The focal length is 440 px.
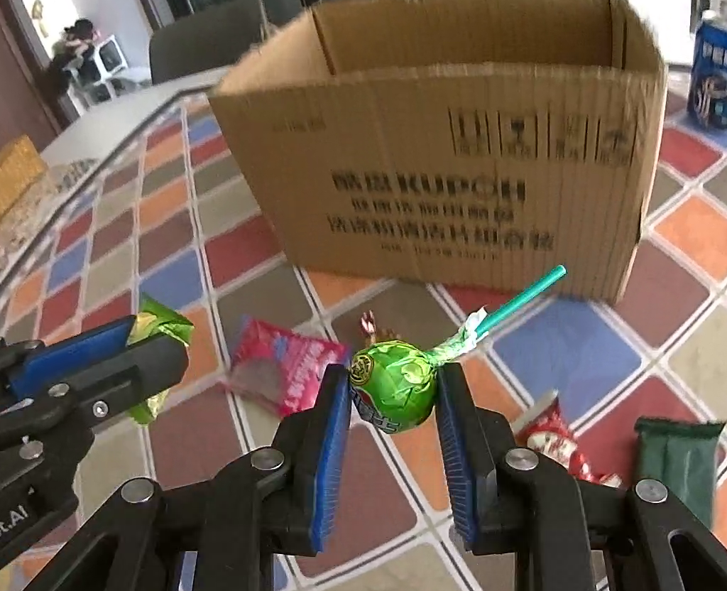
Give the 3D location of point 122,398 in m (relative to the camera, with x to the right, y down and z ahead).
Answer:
(-0.072, 0.032, 0.114)

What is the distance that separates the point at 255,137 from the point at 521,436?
0.684ft

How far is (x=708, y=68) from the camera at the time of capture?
26.2cm

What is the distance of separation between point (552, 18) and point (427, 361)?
25.5 cm

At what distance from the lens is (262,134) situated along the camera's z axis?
0.721 feet

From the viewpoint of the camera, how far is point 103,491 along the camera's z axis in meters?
0.244

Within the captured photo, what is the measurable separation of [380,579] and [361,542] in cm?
2.2

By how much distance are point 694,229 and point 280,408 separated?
0.305m

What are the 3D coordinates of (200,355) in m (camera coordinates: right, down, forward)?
(-0.117, 0.044, 0.299)

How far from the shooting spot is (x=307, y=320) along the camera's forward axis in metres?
0.295

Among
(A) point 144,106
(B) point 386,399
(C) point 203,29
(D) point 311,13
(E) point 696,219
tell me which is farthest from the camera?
(C) point 203,29

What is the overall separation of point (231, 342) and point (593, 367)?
0.769ft

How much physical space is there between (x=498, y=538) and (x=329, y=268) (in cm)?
25.4

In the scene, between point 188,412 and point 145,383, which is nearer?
point 145,383

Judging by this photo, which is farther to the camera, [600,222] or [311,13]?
[311,13]

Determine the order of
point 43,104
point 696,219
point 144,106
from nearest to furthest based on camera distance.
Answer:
1. point 696,219
2. point 144,106
3. point 43,104

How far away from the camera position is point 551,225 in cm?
20.2

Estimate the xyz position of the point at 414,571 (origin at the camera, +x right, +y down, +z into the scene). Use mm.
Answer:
(22, 133, 179)

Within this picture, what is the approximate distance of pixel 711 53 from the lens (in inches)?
9.84

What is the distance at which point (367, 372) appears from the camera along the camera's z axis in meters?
0.108

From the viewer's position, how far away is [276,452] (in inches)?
3.16

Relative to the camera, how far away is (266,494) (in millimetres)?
73

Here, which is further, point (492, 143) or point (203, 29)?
point (203, 29)
